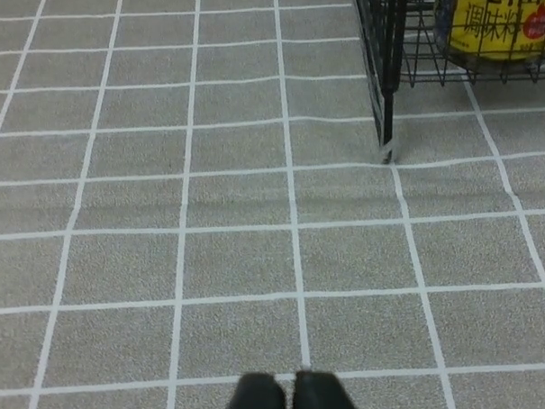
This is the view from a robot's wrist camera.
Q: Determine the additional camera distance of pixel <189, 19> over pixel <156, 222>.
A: ~5.7 in
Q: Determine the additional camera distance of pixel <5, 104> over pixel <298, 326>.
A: ~4.8 in
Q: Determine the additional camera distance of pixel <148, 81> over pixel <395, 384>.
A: ~6.3 in
